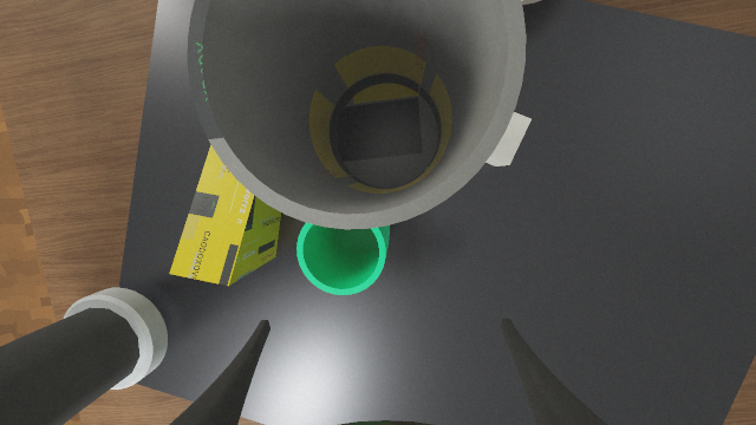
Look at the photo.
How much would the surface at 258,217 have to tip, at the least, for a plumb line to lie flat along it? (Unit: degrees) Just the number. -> 0
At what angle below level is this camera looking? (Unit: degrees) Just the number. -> 81
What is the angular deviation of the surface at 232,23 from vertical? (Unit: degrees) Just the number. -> 0
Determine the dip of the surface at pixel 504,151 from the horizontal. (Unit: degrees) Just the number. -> 0
